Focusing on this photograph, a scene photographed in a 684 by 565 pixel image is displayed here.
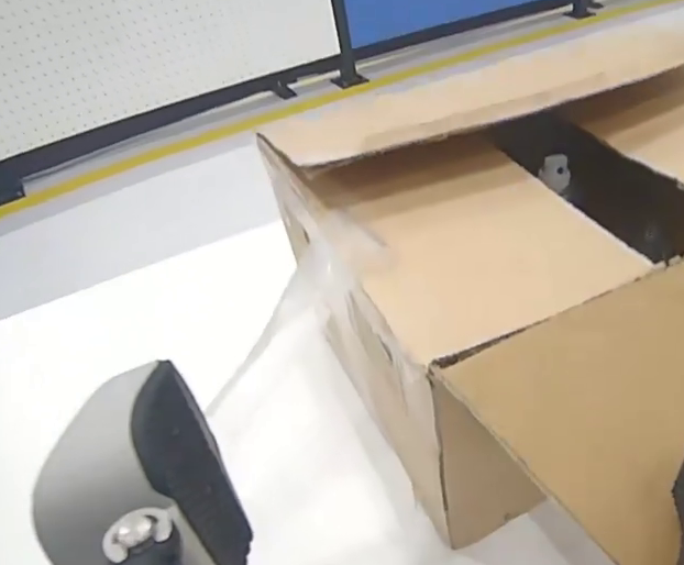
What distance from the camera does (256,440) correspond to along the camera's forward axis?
0.376 meters

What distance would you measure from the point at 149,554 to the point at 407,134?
24.4cm

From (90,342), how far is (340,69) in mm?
2240

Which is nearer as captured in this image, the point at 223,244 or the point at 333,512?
the point at 333,512

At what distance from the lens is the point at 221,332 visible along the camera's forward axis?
18.59 inches

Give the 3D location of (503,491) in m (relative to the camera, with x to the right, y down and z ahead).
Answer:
(0.086, 0.113, 0.263)

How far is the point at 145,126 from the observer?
2317 millimetres

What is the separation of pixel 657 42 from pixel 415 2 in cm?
237.5

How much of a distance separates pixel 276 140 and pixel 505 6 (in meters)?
2.768

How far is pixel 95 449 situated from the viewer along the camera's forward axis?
0.086 metres

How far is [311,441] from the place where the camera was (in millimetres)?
366

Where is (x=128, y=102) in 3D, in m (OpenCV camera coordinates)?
(-0.790, -0.660, 2.241)

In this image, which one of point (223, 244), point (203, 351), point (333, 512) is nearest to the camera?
point (333, 512)

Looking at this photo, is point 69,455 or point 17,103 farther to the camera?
point 17,103

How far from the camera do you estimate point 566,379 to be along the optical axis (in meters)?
0.168

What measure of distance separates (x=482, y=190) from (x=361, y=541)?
0.703ft

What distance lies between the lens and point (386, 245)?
0.822 feet

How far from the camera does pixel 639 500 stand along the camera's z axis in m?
0.129

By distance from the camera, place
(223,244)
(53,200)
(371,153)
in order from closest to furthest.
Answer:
1. (371,153)
2. (223,244)
3. (53,200)

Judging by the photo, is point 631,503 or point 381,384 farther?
point 381,384

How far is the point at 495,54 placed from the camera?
8.196 feet

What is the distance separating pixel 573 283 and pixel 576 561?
0.562 feet

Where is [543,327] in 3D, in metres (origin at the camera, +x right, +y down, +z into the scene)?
(0.075, 0.016, 0.189)
